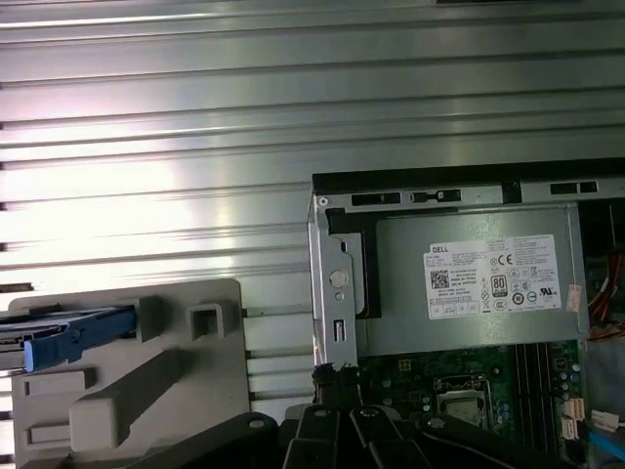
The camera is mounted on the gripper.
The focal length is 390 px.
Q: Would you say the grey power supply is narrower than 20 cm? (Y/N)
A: Y.
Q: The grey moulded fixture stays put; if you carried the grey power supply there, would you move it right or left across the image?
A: left
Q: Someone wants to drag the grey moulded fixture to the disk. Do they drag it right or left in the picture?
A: left
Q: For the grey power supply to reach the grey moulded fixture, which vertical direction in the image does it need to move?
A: down
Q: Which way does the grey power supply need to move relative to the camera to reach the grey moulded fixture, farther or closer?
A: farther
